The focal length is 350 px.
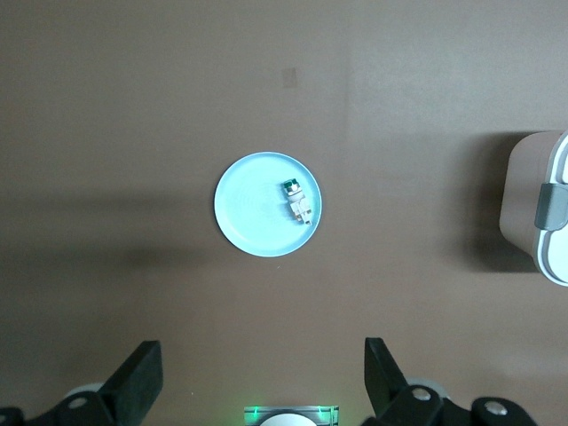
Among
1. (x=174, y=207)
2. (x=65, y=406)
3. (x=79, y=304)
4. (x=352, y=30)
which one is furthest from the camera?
(x=79, y=304)

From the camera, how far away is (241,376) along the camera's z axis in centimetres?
69.2

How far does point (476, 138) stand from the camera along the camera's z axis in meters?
0.58

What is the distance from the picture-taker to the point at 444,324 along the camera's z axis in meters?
0.67

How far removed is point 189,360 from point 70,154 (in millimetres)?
442

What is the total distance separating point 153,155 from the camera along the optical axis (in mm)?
586

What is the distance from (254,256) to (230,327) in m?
0.16

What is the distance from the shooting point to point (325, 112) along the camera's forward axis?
1.877 ft

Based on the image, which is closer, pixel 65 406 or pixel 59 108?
pixel 65 406

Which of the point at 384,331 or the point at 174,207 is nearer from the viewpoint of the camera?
the point at 174,207

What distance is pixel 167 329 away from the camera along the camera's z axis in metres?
0.67

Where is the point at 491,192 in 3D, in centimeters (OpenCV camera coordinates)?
(36.3, -4.3, 60.6)

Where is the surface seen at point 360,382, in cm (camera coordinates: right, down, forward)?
(15.0, 33.7, 69.7)

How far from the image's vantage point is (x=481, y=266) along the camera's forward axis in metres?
0.64

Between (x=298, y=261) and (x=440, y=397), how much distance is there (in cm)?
53.1

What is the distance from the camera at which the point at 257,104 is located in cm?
56.8

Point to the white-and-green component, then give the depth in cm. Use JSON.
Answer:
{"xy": [296, 201], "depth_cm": 57.5}

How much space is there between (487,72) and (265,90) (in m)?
0.36
